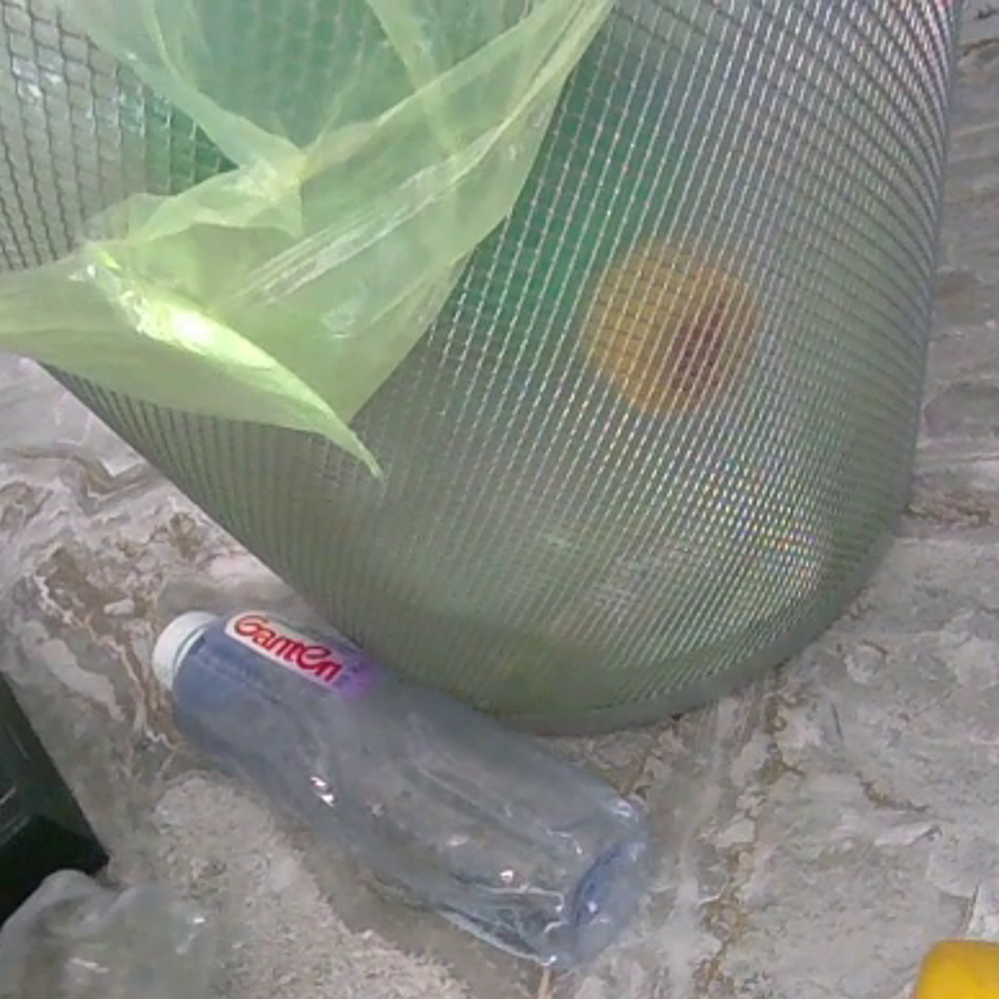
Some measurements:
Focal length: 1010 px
Q1. Which side of the yellow cap at x=675, y=320, left or right in the camera view, faces away from the labelled bottle at x=405, y=768?
A1. Right

Q2. Which of the yellow cap at x=675, y=320 or the labelled bottle at x=405, y=768 does not have the other one to its right, from the camera's view?
A2. The yellow cap

Q3. By the rule that equal-sized things look smaller with distance, which of two equal-sized objects at these positions would seem smallest, the yellow cap at x=675, y=320 or the labelled bottle at x=405, y=768?
A3. The labelled bottle

Q4. Plotting raw top-origin pixel (x, y) centers on a standard y-up chart, which point sits nearer the chart's bottom, the labelled bottle at x=405, y=768 or the yellow cap at x=675, y=320?
A4. The yellow cap

